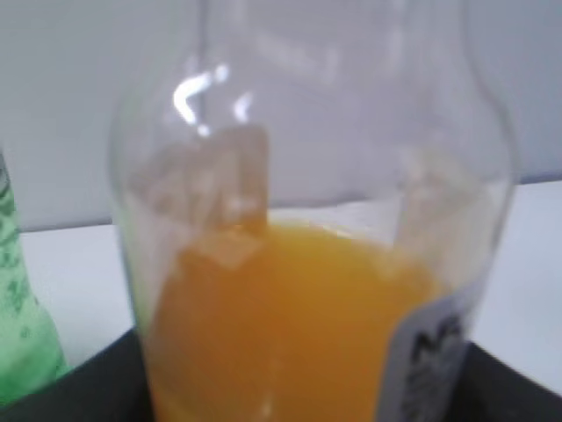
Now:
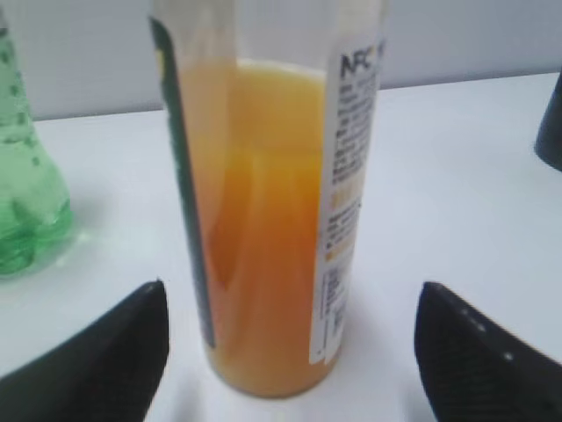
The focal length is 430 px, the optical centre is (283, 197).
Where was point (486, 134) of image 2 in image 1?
[527, 262]
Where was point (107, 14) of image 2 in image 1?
[103, 127]
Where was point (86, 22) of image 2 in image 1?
[79, 135]
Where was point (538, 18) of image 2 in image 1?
out of view
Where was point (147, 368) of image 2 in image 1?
on the gripper
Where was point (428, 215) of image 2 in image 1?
hidden
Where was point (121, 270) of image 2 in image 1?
out of view
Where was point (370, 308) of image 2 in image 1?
out of view
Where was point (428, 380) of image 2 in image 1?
on the gripper
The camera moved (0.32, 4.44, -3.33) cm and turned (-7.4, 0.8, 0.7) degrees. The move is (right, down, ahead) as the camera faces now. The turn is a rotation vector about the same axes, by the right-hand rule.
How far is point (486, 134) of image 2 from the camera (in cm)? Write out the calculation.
In image 1: (527, 262)
Lens distortion: small
With the camera's turn undone = (527, 262) rotated by (7.4, -0.8, -0.7) degrees = (517, 203)
Parallax in y = 203 − 134 = 69 px
Pixels from centre = 203 − 197 = 6 px
Depth = (focal length × move down − pixels from centre × move ahead) / parallax = (430 × 4.44 − 6 × (-3.33)) / 69 = (1909.2 − (-19.98)) / 69 = 1929.18 / 69 = 28.0 cm
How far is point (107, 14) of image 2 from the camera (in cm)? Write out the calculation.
In image 1: (103, 127)
Lens distortion: small
With the camera's turn undone = (103, 127) rotated by (7.4, -0.8, -0.7) degrees = (89, 70)
Parallax in y = 70 − 14 = 56 px
Pixels from centre = 70 − 197 = -127 px
Depth = (focal length × move down − pixels from centre × move ahead) / parallax = (430 × 4.44 − (-127) × (-3.33)) / 56 = (1909.2 − 422.91) / 56 = 1486.29 / 56 = 26.5 cm
